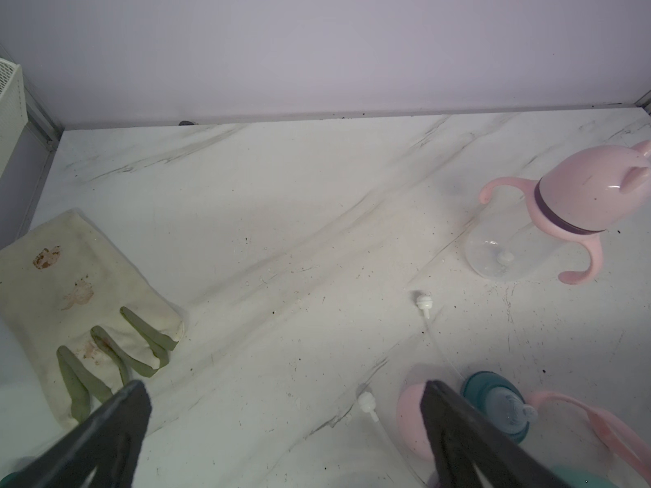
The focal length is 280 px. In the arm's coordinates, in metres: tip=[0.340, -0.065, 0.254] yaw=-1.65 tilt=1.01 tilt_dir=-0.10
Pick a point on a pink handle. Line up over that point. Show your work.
Pink handle: pixel (609, 426)
Where the gripper would land: (282, 412)
Offset right in the image ~ 0.342 m
Offset up in the image ~ -0.014 m
Image right, in the arm's axes = (cos(yaw), sin(yaw)) = (cos(-1.65), sin(-1.65)) = (-0.079, -0.997)
Image up, in the arm's axes = (-sin(yaw), cos(yaw)) = (0.997, -0.079)
Move = offset right * image right + offset up * image up = 0.342 * (-0.079, -0.997) + (-0.014) * (0.997, -0.079) = (-0.041, -0.340) m
Target = tip + move = (0.340, -0.065) + (-0.041, -0.340) = (0.299, -0.405) m
Length of the move = sqrt((-0.041)**2 + (-0.340)**2) = 0.342 m
Lined up to begin with (within 0.02 m)? 0.342 >= 0.02, so no
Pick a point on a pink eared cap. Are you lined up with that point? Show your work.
Pink eared cap: pixel (598, 186)
Where the gripper would land: (282, 412)
Offset right in the image ~ 0.266 m
Offset up in the image ~ 0.152 m
Image right, in the arm's axes = (cos(yaw), sin(yaw)) = (cos(-1.65), sin(-1.65)) = (-0.079, -0.997)
Image up, in the arm's axes = (-sin(yaw), cos(yaw)) = (0.997, -0.079)
Move = offset right * image right + offset up * image up = 0.266 * (-0.079, -0.997) + 0.152 * (0.997, -0.079) = (0.131, -0.277) m
Target = tip + move = (0.340, -0.065) + (0.131, -0.277) = (0.471, -0.342) m
Length of the move = sqrt(0.131**2 + (-0.277)**2) = 0.306 m
Lined up (within 0.02 m)? 0.306 >= 0.02, so no
